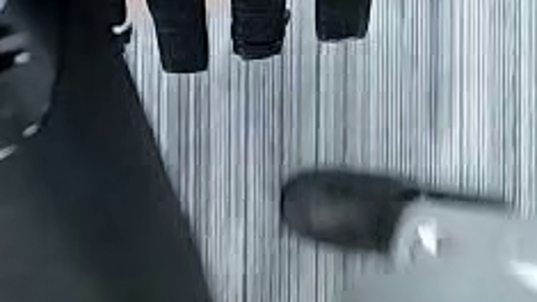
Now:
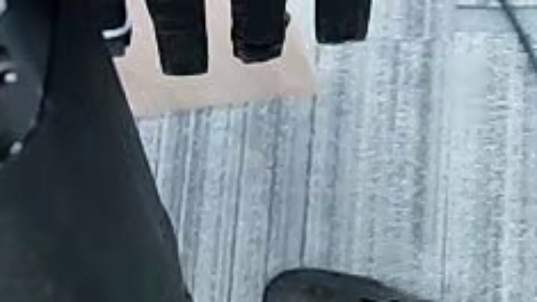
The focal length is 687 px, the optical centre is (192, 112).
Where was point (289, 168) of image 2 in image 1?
[297, 70]
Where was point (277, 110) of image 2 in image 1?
hidden
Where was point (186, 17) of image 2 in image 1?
on the gripper
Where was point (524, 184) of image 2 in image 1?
out of view
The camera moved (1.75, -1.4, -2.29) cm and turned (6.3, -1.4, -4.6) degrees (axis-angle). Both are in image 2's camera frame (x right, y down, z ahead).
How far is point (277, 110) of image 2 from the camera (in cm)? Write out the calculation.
Match in image 1: hidden, so can't triangulate
Depth by eye ≈ 61.5 cm
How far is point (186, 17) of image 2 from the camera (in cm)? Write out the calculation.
Match in image 1: it moves with the camera, so can't triangulate
Depth by eye ≈ 14.0 cm
